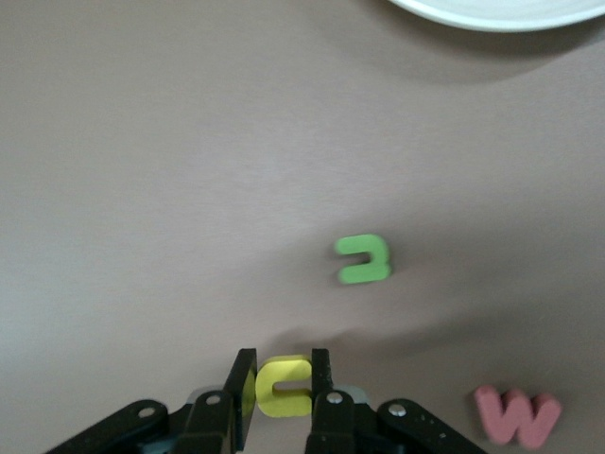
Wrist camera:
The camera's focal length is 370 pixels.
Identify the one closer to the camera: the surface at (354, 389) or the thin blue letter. not visible
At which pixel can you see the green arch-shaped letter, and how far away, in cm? (380, 255), 17.8 cm
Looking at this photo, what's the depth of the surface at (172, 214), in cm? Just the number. 19.8
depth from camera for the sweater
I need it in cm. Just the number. not found
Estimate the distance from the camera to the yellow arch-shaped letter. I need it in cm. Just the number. 14.6
